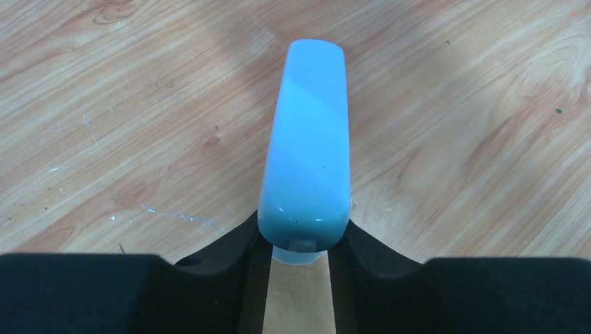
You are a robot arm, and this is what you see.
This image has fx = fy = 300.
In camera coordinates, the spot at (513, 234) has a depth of 17.2 centimetres.
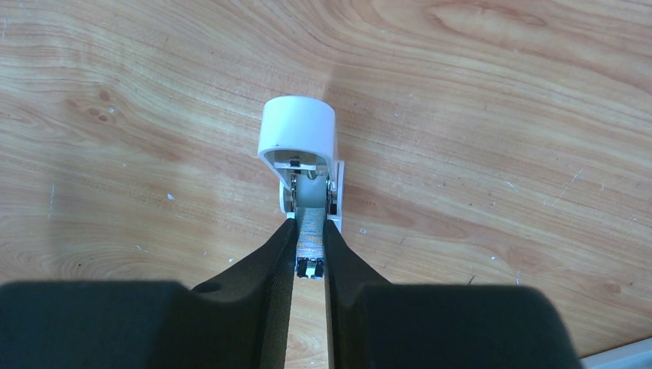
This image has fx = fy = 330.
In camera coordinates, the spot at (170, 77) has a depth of 15.6 centimetres.
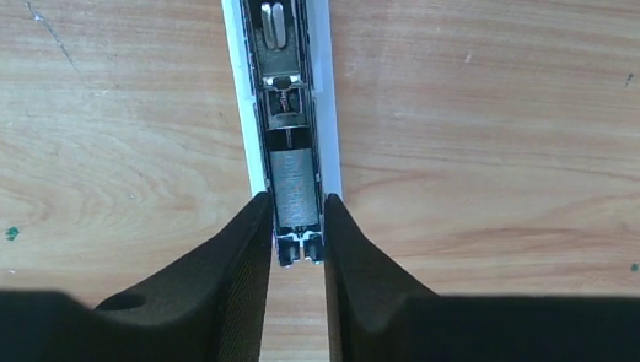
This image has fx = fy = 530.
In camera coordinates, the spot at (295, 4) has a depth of 12.0 centimetres.
